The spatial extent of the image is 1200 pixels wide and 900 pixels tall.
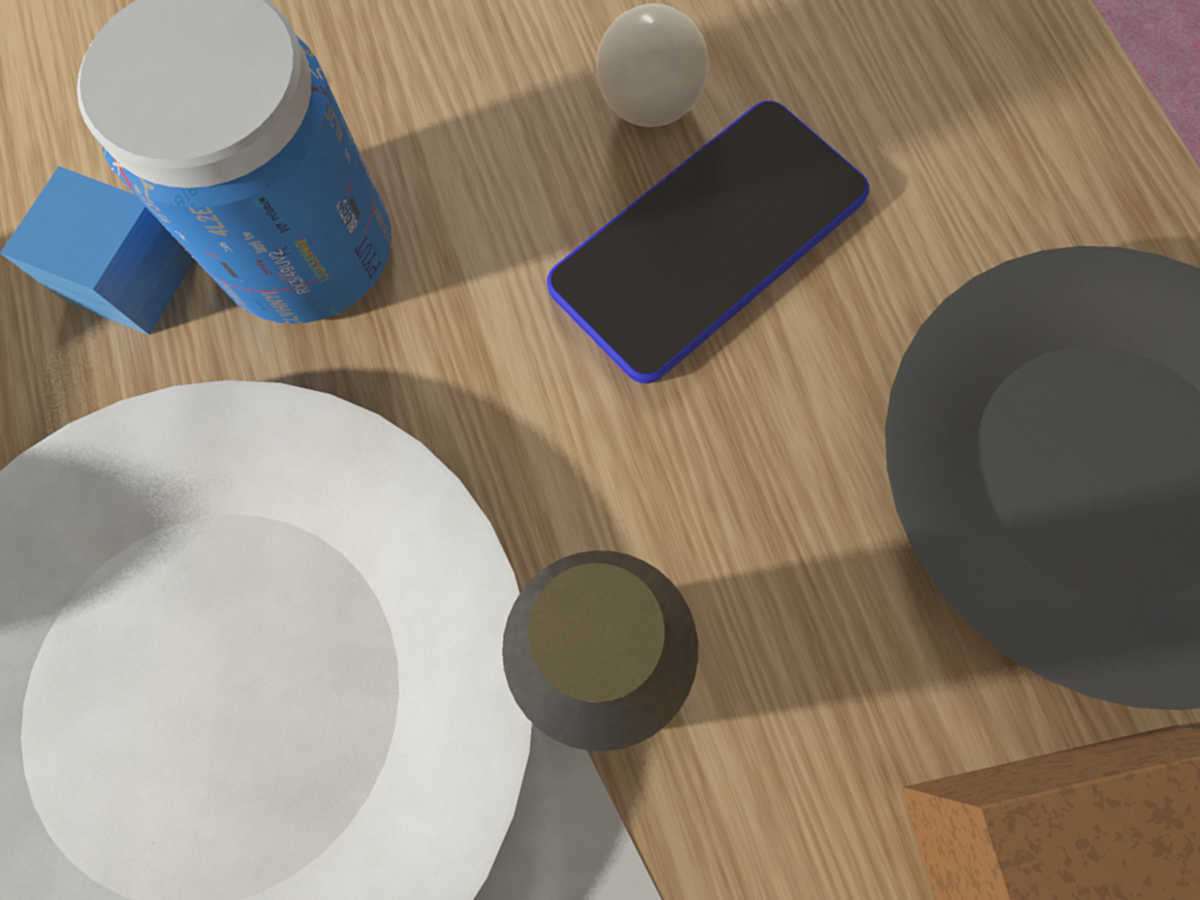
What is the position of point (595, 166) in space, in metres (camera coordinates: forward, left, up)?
(0.426, 0.002, 0.139)

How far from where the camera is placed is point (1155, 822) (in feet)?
0.880

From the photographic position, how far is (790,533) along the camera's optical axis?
37.2 centimetres

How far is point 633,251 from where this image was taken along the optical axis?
1.323 feet

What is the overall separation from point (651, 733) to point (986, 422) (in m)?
0.232

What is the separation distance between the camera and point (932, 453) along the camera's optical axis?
369mm

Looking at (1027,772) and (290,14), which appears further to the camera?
(290,14)

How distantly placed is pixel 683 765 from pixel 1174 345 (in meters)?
0.283

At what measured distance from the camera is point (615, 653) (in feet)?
0.622

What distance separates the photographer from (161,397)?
0.374 metres

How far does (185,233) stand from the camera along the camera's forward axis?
32.8 cm

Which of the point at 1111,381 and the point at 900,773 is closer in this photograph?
the point at 900,773

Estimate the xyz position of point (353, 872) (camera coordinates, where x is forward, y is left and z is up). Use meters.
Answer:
(0.329, 0.093, -0.160)

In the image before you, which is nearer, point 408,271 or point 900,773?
point 900,773

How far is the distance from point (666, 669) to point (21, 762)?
0.940 feet

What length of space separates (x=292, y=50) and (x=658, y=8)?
0.562 feet

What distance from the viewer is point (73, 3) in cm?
46.0
